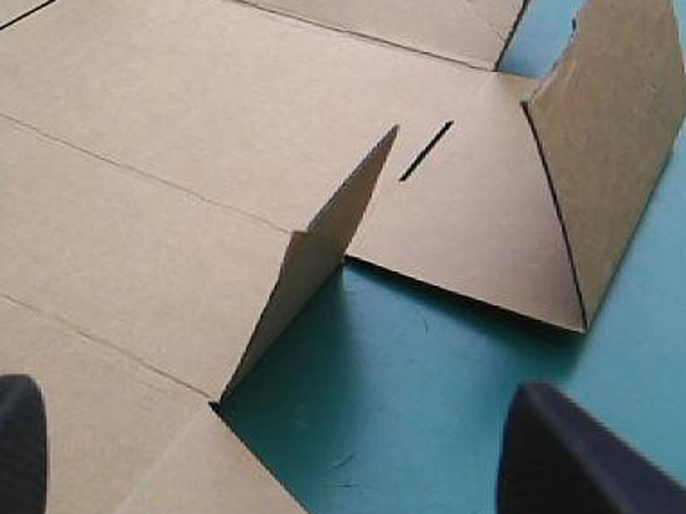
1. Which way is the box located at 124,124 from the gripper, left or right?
Left
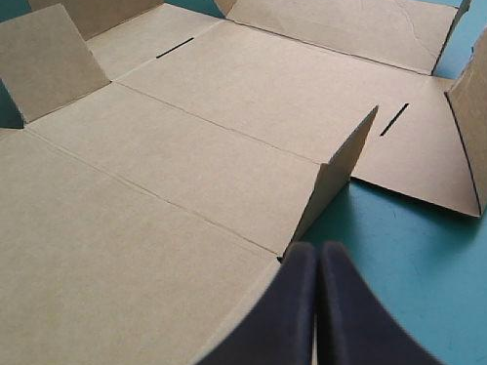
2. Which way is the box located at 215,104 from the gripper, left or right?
Left
